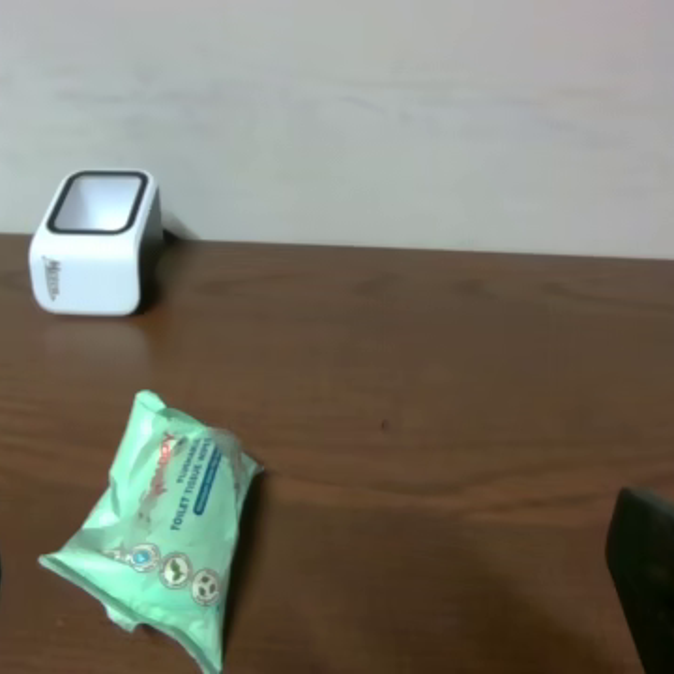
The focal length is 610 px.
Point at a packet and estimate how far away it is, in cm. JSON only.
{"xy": [146, 555], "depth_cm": 24.3}
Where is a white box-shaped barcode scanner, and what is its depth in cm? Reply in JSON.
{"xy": [100, 234], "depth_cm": 46.4}
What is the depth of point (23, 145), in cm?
58.3
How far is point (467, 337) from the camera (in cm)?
44.9
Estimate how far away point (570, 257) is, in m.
0.565
